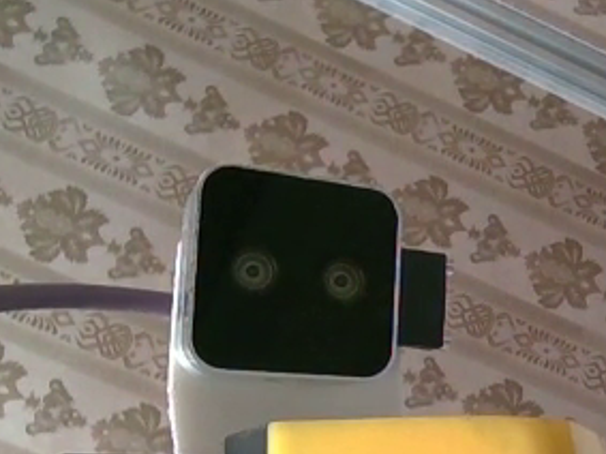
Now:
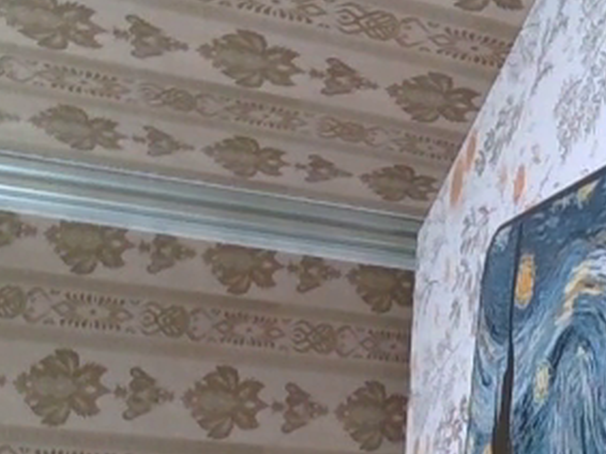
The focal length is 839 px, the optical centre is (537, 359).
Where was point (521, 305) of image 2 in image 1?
out of view
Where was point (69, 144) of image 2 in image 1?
out of view
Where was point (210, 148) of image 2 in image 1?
out of view
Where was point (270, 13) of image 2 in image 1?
out of view
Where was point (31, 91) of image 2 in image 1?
out of view
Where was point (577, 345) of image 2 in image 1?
out of view
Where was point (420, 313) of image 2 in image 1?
out of view
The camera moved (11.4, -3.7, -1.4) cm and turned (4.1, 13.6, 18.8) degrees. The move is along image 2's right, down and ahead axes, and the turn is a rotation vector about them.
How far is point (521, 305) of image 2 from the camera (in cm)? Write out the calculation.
In image 1: out of view, so can't triangulate
Depth ≈ 18.5 cm
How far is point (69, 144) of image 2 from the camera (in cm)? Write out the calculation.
In image 1: out of view, so can't triangulate
Depth ≈ 71.7 cm
